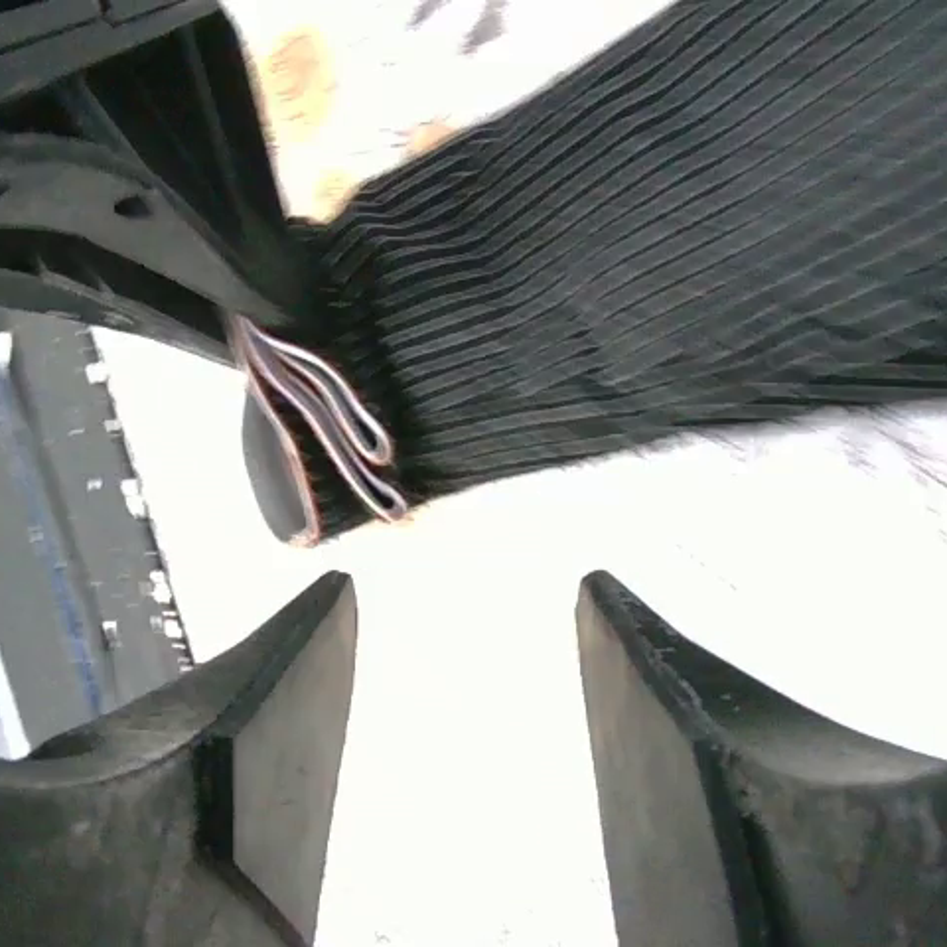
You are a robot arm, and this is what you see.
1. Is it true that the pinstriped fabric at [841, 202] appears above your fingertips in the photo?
yes
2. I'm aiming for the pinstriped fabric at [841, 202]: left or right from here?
right
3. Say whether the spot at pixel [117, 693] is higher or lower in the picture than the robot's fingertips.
lower
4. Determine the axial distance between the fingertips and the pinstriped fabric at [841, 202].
7.6 centimeters
